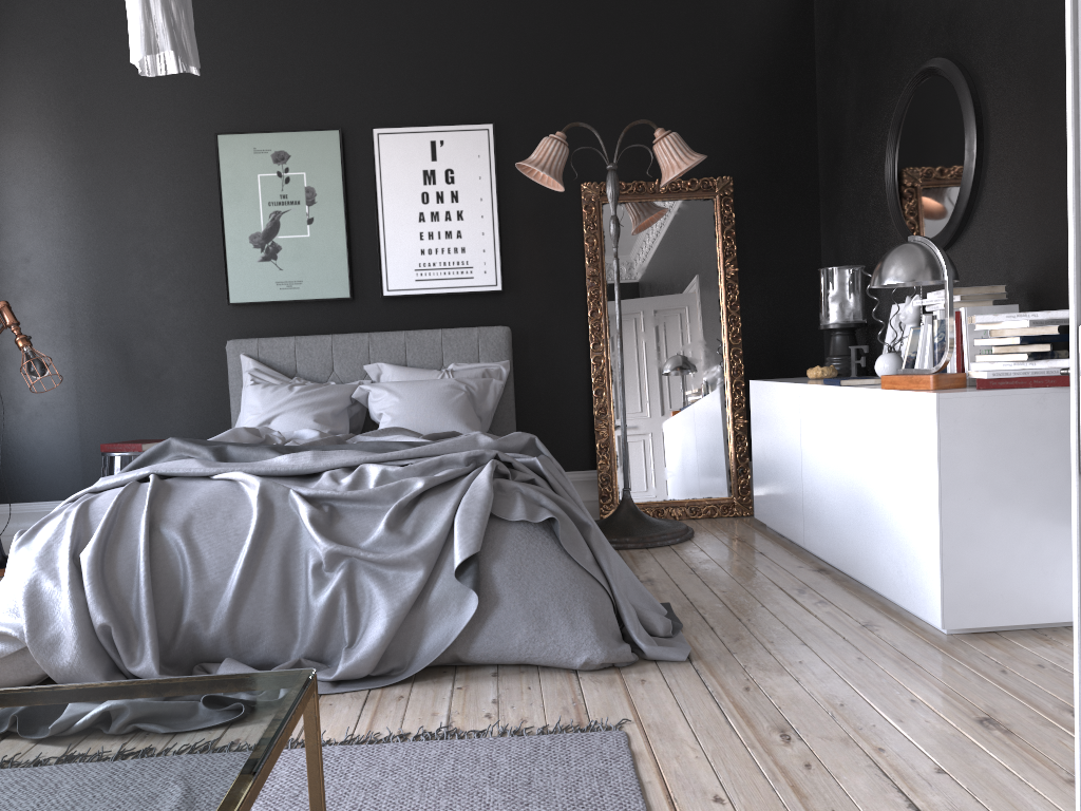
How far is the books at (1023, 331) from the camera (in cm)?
343.0
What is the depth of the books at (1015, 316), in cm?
343.5
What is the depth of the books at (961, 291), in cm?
389.8
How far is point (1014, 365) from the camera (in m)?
3.429
